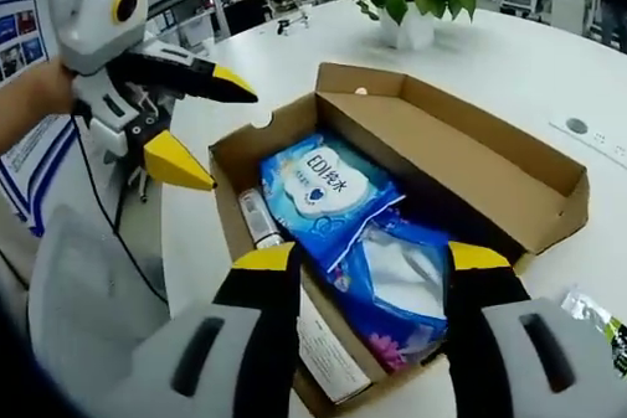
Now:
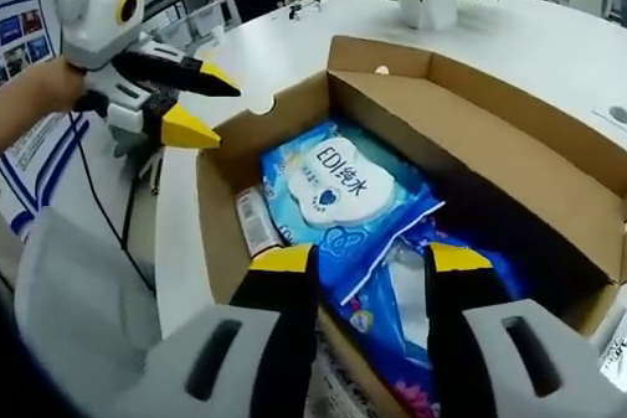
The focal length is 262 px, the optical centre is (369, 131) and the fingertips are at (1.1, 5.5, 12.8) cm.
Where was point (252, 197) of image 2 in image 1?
[253, 196]
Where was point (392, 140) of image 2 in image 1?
[368, 150]
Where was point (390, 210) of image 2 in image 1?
[364, 202]
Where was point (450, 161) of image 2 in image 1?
[410, 167]
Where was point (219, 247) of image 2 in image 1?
[232, 231]
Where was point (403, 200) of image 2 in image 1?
[374, 195]
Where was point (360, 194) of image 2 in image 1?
[342, 191]
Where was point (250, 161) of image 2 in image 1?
[250, 167]
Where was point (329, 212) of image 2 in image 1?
[318, 205]
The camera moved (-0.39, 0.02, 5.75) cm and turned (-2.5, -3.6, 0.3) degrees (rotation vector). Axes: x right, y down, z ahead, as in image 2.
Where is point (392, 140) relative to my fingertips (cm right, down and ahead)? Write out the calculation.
Match in image 1: (368, 150)
Lens distortion: small
With the camera's turn undone = (368, 150) rotated by (2.5, 3.6, -0.3) degrees = (385, 139)
Parallax in x = 385 - 392 = -7 px, too small to triangulate
Depth by eye: about 20.2 cm
Right of the camera = (x - centre x) * depth / focal length = (392 - 369) * 20.2 / 262 = 1.8 cm
Down from the camera = (y - centre y) * depth / focal length = (140 - 131) * 20.2 / 262 = 0.7 cm
From the fingertips = (right, down, depth) - fingertips = (1.8, 0.7, 20.2) - (1.1, 5.5, 12.8) = (0.7, -4.8, 7.4) cm
Between the fingers? no
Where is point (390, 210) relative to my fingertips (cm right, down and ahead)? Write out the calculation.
Match in image 1: (364, 202)
Lens distortion: small
With the camera's turn undone = (364, 202) rotated by (2.5, 3.6, -0.3) degrees = (381, 190)
Parallax in y = 190 - 210 = -20 px
Pixels from centre = 190 - 131 = 59 px
Depth = (focal length * move down - pixels from centre * move ahead) / parallax = (262 * 0.02 - 59 * 5.75) / (-20) = (5.24 - 339.25) / (-20) = -334.01 / (-20) = 16.7 cm
Right of the camera: about 1.4 cm
Down from the camera: about 5.2 cm
From the fingertips = (right, down, depth) - fingertips = (1.4, 5.2, 16.7) - (1.1, 5.5, 12.8) = (0.3, -0.3, 3.9) cm
Between the fingers? no
